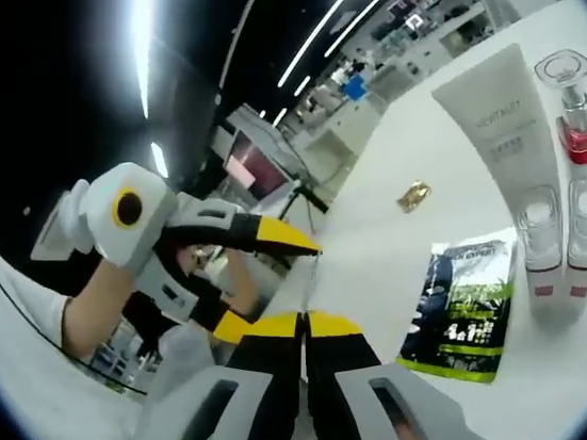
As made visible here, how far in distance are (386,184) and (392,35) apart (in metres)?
4.858

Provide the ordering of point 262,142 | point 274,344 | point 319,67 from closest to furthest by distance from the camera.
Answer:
point 274,344 < point 262,142 < point 319,67

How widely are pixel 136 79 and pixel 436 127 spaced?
2579 millimetres

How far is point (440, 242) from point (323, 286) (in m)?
0.250

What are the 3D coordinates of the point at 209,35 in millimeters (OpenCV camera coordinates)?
(-1140, -2399, 2075)

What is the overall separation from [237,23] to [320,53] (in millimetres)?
2721

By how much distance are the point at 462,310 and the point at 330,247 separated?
0.369 metres

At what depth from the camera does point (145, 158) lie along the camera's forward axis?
2.882 m

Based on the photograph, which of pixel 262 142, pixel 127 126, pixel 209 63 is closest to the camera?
pixel 262 142

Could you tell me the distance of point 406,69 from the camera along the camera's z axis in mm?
1374

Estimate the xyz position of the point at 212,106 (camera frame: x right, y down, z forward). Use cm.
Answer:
(-21.1, -29.0, 50.1)

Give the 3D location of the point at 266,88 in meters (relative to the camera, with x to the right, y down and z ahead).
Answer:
(-0.662, -3.116, 4.724)

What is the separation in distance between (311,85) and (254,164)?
4973 millimetres

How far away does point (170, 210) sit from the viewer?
0.561 feet

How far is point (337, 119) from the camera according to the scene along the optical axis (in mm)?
2848

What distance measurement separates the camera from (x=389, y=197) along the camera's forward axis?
1.473 ft

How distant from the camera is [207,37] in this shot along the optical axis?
209.1cm

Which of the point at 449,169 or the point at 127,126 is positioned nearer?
the point at 449,169

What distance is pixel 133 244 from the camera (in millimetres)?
134

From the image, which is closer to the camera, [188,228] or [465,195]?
[188,228]

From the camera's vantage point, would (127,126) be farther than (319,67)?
No

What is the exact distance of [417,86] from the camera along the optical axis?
0.805 m

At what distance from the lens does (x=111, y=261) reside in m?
0.126
